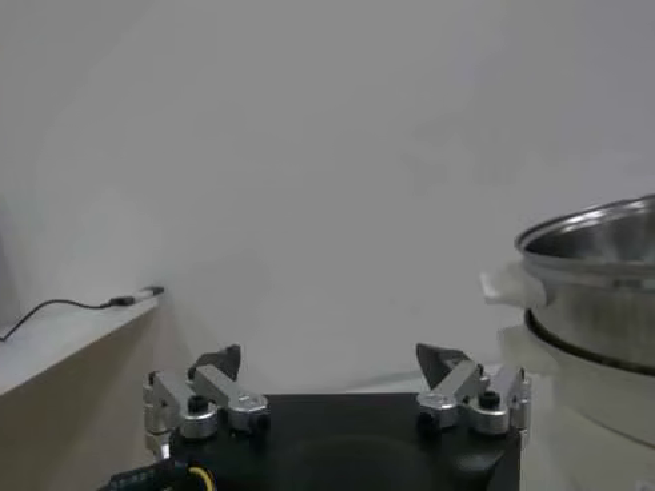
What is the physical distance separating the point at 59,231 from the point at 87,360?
0.745 ft

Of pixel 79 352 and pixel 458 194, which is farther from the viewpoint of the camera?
pixel 79 352

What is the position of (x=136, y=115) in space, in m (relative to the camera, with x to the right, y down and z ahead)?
(-0.299, -0.203, 0.672)

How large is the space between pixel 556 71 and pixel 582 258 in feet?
0.976

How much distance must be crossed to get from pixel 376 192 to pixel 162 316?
15.83 inches

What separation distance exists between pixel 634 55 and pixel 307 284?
1.777ft

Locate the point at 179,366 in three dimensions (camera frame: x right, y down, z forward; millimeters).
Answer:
(-249, 202, 720)

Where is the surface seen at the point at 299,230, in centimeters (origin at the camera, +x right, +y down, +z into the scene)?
(-4.4, -2.3, 66.9)

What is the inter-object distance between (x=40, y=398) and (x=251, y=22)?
734 millimetres

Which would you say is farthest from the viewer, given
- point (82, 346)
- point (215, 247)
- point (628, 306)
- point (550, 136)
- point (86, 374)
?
point (86, 374)

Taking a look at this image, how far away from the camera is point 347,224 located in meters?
0.661

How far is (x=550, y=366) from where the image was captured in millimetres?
354

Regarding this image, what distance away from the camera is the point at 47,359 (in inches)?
17.46

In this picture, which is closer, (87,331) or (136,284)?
(87,331)

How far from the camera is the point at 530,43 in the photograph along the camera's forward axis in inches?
23.76

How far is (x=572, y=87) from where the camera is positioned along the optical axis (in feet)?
1.985

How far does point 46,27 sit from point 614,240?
838mm

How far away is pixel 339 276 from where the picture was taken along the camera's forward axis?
67.3cm

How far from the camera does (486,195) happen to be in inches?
25.03

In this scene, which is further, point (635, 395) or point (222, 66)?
point (222, 66)

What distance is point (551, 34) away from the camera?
59.9cm

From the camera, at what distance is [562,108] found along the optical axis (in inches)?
24.01

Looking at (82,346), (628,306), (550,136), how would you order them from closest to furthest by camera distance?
(628,306), (82,346), (550,136)
